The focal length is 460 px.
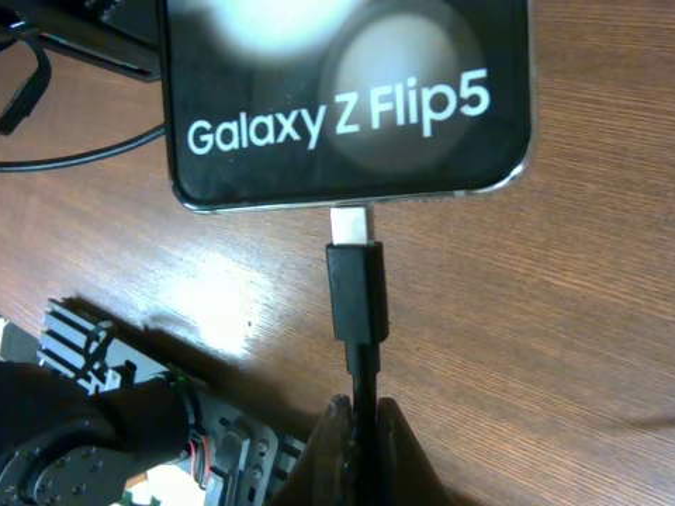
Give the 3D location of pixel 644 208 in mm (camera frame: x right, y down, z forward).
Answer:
(165, -24, 233)

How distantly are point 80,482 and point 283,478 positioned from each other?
126 millimetres

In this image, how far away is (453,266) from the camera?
0.285m

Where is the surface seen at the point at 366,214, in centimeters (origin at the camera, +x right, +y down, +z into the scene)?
(0.6, -0.7, 8.5)

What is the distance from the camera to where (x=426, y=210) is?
11.61 inches

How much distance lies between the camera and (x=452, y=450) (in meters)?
0.282

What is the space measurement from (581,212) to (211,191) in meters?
0.227

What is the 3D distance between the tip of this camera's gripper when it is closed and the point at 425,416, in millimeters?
215

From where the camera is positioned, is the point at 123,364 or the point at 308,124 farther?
the point at 123,364

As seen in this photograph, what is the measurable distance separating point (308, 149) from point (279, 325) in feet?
0.928

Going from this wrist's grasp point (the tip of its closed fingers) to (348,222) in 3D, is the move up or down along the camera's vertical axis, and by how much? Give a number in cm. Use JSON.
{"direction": "up", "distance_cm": 4.0}

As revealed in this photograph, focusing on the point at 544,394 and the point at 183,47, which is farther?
the point at 544,394

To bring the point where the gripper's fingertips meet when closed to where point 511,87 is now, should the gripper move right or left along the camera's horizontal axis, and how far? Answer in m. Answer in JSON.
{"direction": "right", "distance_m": 0.019}

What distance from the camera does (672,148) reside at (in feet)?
0.745

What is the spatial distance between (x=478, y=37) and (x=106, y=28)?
0.335 feet

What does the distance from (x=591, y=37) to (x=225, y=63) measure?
0.813ft

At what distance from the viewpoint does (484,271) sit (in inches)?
10.83

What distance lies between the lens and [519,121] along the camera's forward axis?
65 mm

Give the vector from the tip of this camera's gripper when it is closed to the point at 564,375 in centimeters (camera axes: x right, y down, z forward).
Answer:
(12.3, 3.6, 15.6)

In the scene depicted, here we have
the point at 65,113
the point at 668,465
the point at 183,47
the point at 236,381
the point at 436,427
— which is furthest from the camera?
the point at 65,113

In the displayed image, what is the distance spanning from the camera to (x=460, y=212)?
28.3 centimetres

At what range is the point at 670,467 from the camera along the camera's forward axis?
0.735 ft

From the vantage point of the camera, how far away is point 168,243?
1.358 feet

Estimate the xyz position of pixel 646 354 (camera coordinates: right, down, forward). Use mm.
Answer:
(165, 54, 231)

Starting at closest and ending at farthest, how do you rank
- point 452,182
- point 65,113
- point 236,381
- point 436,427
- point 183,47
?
point 452,182 < point 183,47 < point 436,427 < point 236,381 < point 65,113

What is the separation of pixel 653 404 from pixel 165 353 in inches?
14.43

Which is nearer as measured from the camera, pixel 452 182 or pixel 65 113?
pixel 452 182
